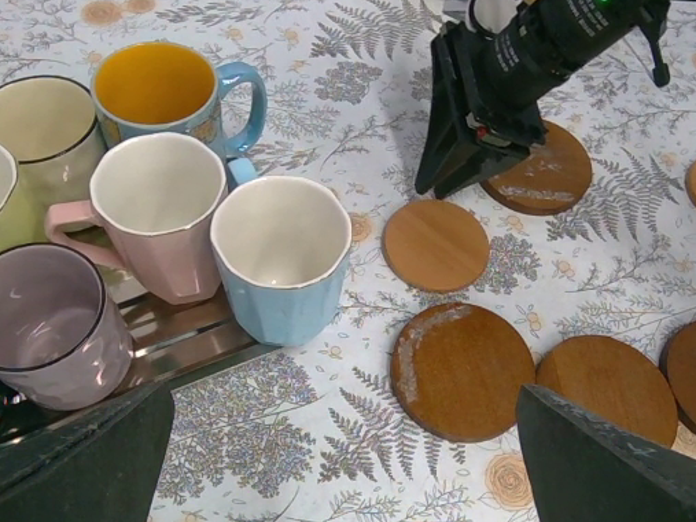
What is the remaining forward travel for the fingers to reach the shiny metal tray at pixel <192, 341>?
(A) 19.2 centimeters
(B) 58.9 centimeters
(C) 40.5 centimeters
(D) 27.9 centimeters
A
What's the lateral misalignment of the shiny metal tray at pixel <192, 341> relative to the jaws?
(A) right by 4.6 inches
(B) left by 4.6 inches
B
